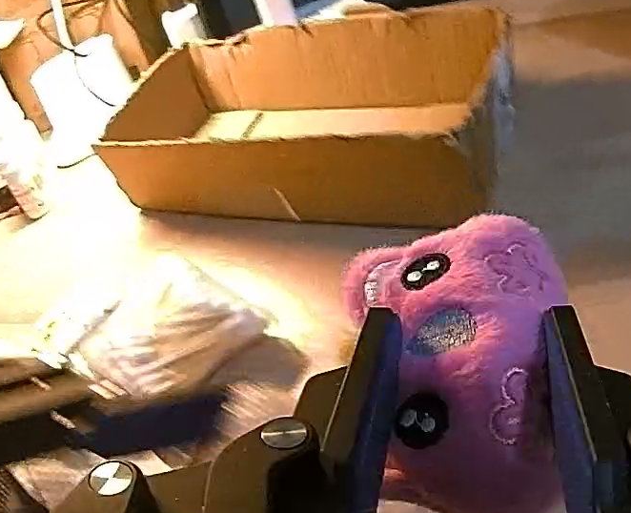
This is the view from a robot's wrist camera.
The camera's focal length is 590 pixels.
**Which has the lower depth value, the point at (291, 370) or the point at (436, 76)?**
the point at (291, 370)

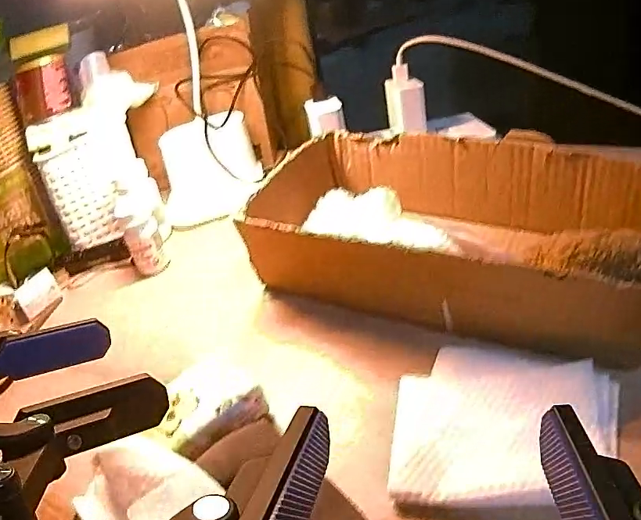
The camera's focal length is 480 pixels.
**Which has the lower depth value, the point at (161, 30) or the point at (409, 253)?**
the point at (409, 253)

